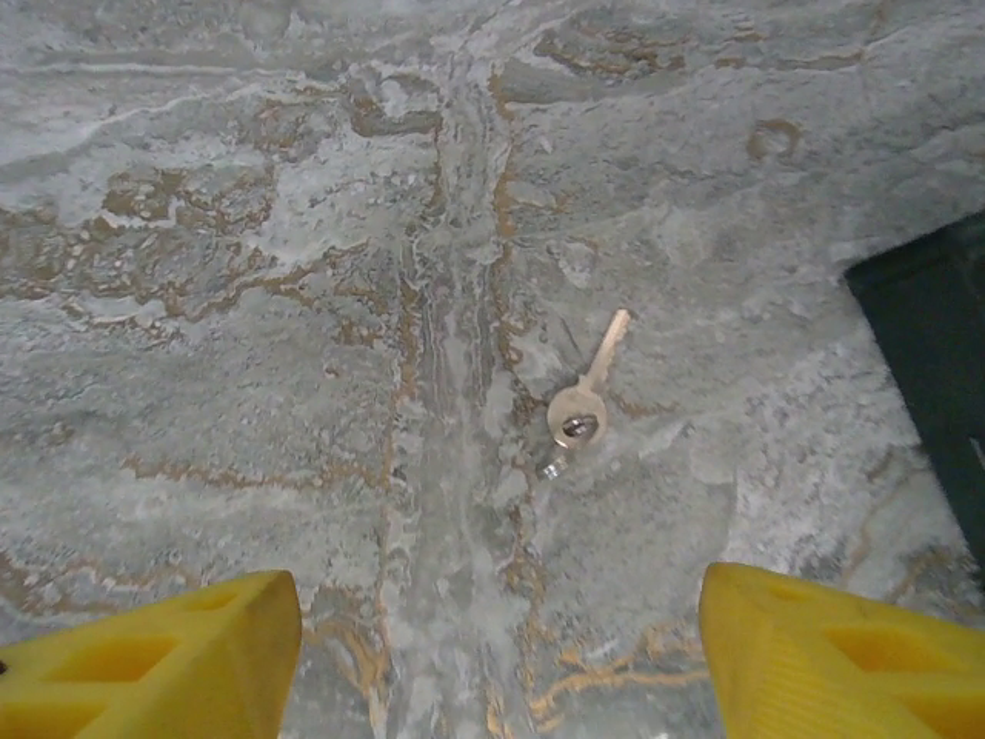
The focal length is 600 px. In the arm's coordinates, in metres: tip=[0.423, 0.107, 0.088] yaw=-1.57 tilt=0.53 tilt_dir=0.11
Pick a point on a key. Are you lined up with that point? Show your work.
Key: pixel (585, 393)
Going straight down, the gripper lands at: (517, 519)
Error right in the picture ≈ 0.018 m
Error up in the picture ≈ 0.034 m
Picture right, in the arm's axes = (cos(yaw), sin(yaw)) = (cos(-1.57), sin(-1.57)) = (0.001, -1.000)
Picture up, in the arm's axes = (-sin(yaw), cos(yaw)) = (1.000, 0.001)
Move = error right · picture right + error up · picture up = 0.018 · (0.001, -1.000) + 0.034 · (1.000, 0.001) = (0.034, -0.018) m
Goal = tip + move = (0.423, 0.107) + (0.034, -0.018) = (0.457, 0.089) m
Length of the move = √(0.034² + (-0.018)²) = 0.038 m
Lined up (within 0.02 m)? 0.038 ≥ 0.02, so no
